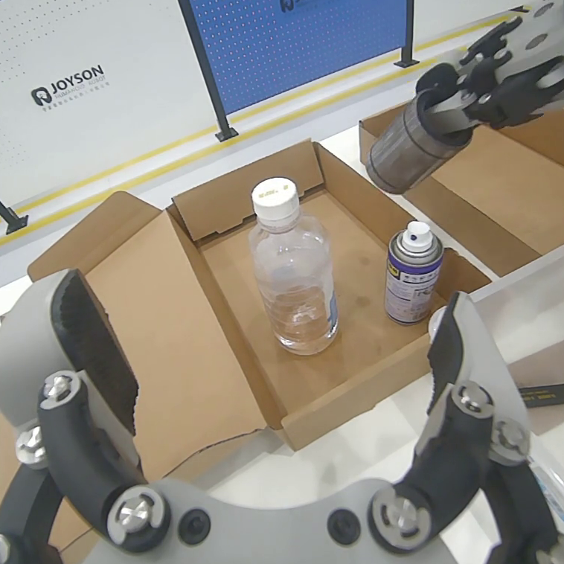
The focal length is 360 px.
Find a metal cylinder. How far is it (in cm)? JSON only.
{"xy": [420, 141], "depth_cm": 25.5}
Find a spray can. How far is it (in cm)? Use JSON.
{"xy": [416, 252], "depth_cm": 28.1}
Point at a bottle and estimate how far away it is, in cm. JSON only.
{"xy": [287, 239], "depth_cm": 25.1}
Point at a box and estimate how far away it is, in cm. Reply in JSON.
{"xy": [172, 280], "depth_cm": 37.3}
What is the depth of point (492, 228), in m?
0.342
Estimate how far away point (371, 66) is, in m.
2.598
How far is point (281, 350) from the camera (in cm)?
36.3
